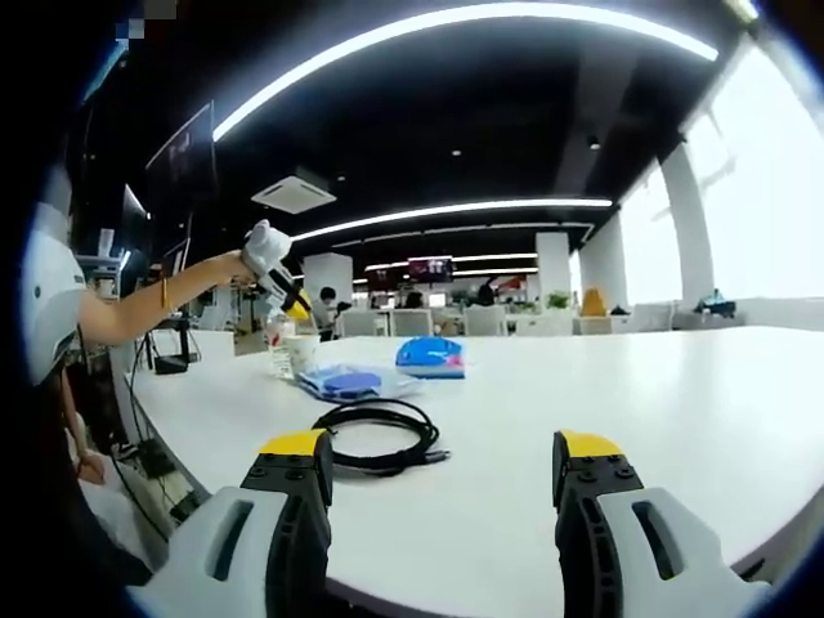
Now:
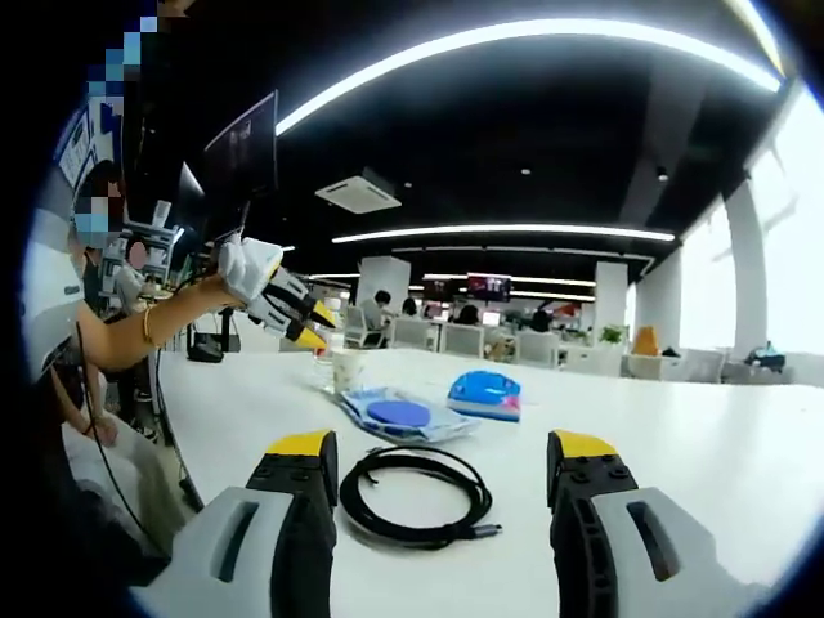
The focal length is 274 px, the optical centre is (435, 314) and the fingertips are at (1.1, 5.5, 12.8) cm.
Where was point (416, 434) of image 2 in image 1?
[368, 392]
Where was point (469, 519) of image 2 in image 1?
[419, 447]
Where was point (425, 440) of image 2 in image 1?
[376, 396]
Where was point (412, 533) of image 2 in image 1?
[370, 461]
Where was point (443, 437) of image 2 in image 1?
[393, 393]
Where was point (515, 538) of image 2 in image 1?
[464, 463]
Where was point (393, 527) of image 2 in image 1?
[353, 459]
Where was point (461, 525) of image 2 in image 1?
[413, 453]
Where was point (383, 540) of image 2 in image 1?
[346, 470]
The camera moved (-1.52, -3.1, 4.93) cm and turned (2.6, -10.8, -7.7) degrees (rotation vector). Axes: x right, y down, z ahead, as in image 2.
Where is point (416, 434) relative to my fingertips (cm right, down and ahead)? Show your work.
Match in image 1: (368, 392)
Lens distortion: too large to triangulate
Estimated depth ≈ 31.9 cm
Right of the camera ≈ -2.4 cm
Down from the camera ≈ 15.1 cm
Offset = (right, down, depth) - fingertips = (-2.4, 15.1, 31.9) - (1.1, 5.5, 12.8) = (-3.5, 9.6, 19.1) cm
Is that point where the fingertips would close? no
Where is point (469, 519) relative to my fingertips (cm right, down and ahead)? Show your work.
Match in image 1: (419, 447)
Lens distortion: too large to triangulate
Estimated depth ≈ 16.1 cm
Right of the camera ≈ 2.5 cm
Down from the camera ≈ 15.4 cm
Offset = (right, down, depth) - fingertips = (2.5, 15.4, 16.1) - (1.1, 5.5, 12.8) = (1.4, 9.9, 3.3) cm
Is that point where the fingertips would close? no
